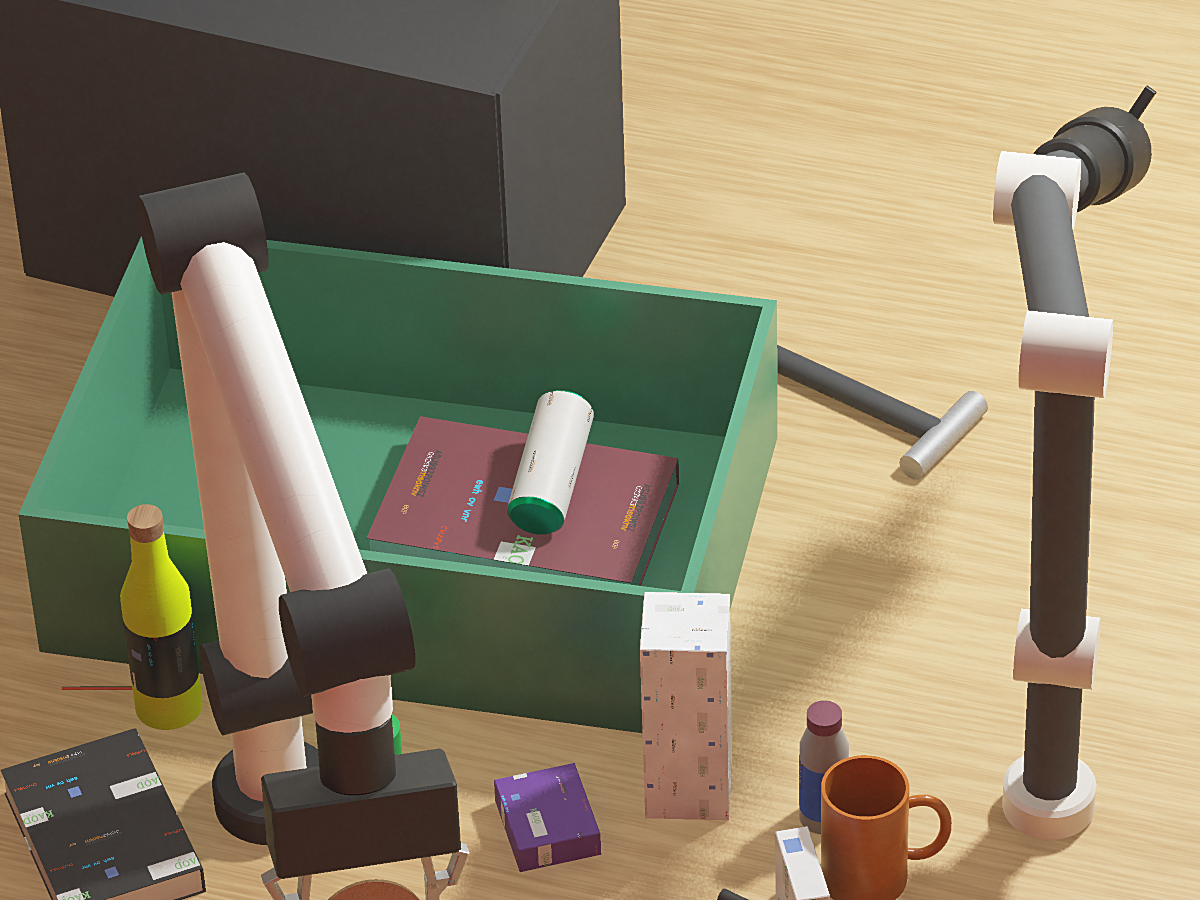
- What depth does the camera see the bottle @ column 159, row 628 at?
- 4.06 m
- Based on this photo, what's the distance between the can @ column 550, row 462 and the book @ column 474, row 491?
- 0.10 m
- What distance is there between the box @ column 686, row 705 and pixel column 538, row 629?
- 0.18 m
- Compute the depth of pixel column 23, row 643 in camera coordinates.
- 4.23 m
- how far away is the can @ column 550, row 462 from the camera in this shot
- 4.25 m
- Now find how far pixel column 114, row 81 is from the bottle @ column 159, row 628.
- 0.60 m
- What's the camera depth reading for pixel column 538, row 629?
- 4.07 m
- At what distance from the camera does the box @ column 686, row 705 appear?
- 3.95 m
